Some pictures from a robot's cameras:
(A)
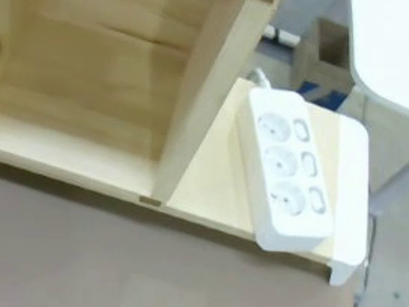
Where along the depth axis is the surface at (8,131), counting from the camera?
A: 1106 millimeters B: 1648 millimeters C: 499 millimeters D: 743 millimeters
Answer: C
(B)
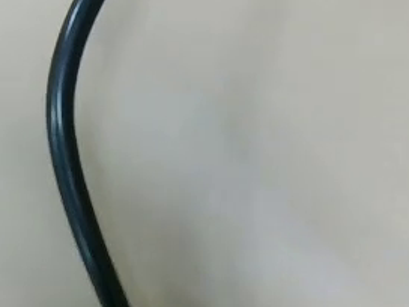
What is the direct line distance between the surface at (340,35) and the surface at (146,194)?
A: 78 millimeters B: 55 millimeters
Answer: A
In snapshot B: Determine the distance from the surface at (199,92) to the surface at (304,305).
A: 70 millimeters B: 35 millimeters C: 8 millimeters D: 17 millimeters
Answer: A
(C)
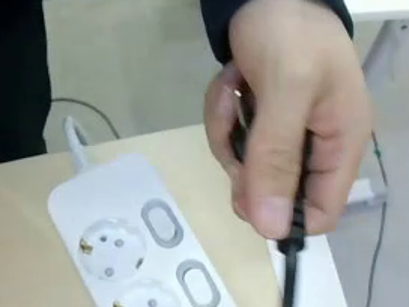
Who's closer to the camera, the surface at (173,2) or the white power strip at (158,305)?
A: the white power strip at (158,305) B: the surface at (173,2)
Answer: A
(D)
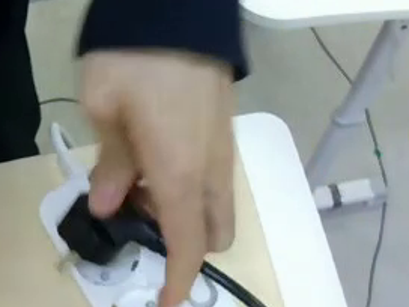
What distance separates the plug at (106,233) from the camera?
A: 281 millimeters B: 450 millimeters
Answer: A
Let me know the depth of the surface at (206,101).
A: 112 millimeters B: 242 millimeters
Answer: B
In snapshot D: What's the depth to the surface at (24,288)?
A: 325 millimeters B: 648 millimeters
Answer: A
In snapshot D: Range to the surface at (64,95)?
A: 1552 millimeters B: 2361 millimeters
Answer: A
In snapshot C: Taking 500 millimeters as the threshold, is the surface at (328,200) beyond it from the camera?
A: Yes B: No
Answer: B
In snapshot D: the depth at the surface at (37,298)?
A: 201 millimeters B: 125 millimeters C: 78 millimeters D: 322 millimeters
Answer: D
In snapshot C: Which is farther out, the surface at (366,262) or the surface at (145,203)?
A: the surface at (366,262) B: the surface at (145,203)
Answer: A
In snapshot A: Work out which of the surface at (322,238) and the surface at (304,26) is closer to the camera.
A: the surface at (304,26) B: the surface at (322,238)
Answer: B
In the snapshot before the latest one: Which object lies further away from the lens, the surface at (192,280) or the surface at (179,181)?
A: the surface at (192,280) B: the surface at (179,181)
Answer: B
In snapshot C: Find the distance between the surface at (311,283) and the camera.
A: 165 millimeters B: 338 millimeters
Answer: B
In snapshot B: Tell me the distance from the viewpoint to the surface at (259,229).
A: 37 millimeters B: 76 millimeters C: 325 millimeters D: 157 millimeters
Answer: D
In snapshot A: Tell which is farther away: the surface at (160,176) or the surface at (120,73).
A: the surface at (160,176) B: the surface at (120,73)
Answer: B
